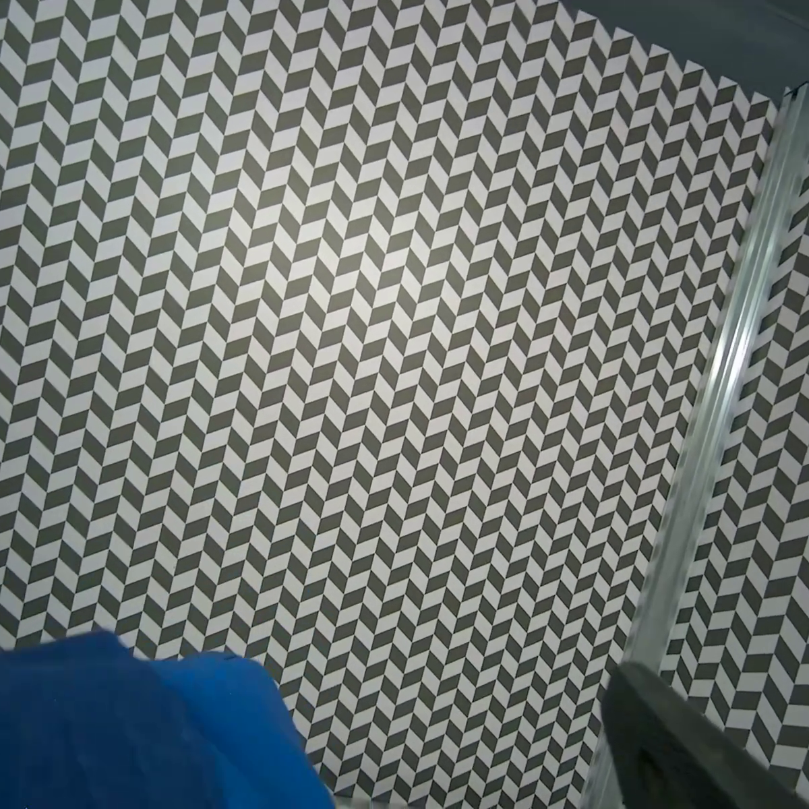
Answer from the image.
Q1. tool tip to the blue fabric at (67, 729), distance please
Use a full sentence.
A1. The blue fabric at (67, 729) sits 66 mm from the gripper's fingertips.

